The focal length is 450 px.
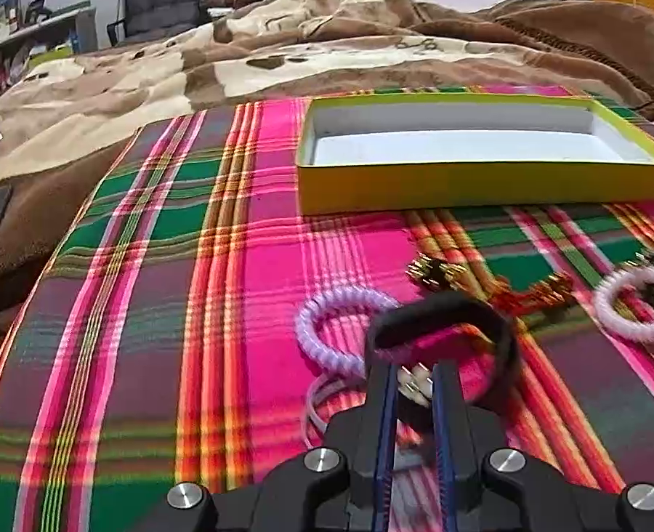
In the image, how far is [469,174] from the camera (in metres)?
0.26

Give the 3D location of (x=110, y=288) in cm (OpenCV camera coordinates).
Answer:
(-12.9, 1.3, 24.2)

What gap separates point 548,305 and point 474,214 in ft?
0.30

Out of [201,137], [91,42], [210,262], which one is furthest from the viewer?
[91,42]

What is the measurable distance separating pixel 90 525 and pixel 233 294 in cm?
13.5

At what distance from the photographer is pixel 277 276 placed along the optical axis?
0.24 meters

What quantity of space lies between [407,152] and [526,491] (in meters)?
0.32

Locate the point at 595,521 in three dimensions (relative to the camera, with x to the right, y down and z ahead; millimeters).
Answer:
(44, 46, 58)

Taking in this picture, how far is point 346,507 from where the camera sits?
0.07 metres

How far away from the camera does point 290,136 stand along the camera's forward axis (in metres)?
0.40

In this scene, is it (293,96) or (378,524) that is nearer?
(378,524)

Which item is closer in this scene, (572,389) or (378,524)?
(378,524)

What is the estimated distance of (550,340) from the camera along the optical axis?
0.18m

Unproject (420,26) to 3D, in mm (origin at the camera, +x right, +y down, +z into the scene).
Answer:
(247, -706, 1158)

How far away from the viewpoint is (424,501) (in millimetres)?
134

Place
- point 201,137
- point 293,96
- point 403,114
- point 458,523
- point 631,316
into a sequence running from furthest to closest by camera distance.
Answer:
point 293,96 > point 201,137 > point 403,114 > point 631,316 > point 458,523

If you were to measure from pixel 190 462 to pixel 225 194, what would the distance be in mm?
207

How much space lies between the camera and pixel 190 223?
29.0cm

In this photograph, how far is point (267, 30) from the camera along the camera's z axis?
3.940 feet

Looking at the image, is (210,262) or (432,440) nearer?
(432,440)

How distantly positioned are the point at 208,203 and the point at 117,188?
103mm

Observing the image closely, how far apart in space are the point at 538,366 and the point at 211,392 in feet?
0.46

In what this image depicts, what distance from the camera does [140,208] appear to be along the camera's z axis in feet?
1.02
